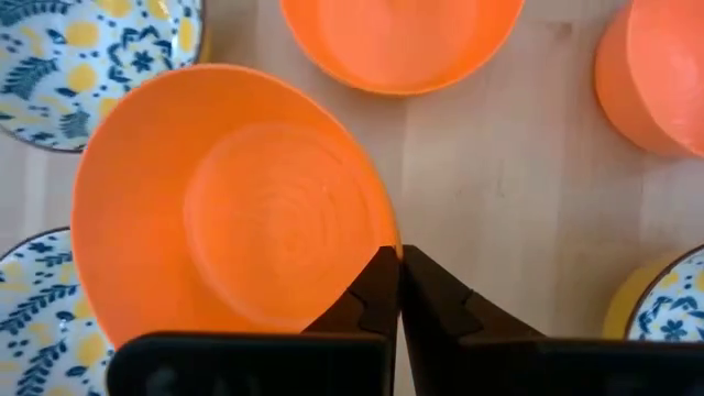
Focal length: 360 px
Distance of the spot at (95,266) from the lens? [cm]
12.6 cm
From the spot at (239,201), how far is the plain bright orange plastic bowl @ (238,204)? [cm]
0.1 cm
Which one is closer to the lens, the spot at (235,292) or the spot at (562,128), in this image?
the spot at (235,292)
